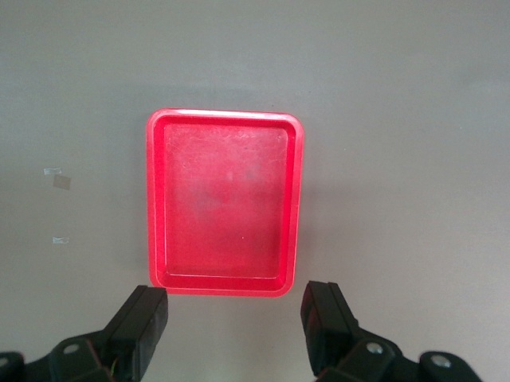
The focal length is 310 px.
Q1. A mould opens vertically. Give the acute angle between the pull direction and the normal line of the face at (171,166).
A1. 0 degrees

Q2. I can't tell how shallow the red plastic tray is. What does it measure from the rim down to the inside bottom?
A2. 2.6 centimeters

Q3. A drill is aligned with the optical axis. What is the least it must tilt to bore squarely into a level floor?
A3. 10 degrees

